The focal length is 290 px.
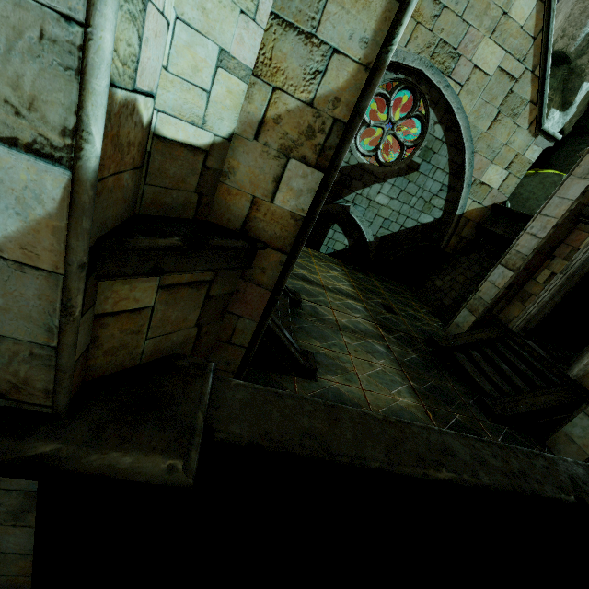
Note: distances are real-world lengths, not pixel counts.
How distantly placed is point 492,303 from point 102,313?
995cm

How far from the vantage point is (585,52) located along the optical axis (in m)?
13.3

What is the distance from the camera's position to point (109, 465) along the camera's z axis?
1945mm

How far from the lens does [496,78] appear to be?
975cm

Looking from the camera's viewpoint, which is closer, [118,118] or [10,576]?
[118,118]

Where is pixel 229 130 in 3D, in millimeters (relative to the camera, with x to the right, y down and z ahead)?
(-523, -1325, 2375)

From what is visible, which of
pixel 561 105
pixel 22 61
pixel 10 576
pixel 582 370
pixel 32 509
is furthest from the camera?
pixel 561 105

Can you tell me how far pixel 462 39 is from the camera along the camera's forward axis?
360 inches

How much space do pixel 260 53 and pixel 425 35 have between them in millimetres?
10129

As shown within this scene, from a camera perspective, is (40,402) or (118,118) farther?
(40,402)

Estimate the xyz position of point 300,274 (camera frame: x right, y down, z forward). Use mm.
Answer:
(185, -612, 9102)

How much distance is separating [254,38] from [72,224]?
1817 mm

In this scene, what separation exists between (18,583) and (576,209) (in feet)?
40.7

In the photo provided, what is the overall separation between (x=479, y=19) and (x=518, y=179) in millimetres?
5549

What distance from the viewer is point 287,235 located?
2.88 meters

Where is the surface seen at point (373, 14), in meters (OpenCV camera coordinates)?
(0.57, -2.03, 2.13)

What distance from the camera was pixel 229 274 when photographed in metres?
2.91

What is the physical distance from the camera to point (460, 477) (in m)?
3.25

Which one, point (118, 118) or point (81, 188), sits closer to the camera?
point (81, 188)

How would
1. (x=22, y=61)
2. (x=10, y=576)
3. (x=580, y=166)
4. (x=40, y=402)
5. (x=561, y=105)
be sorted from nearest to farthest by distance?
(x=22, y=61)
(x=40, y=402)
(x=10, y=576)
(x=580, y=166)
(x=561, y=105)

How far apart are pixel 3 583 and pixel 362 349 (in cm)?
620

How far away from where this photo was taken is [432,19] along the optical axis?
8.85 m

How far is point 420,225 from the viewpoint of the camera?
12086mm
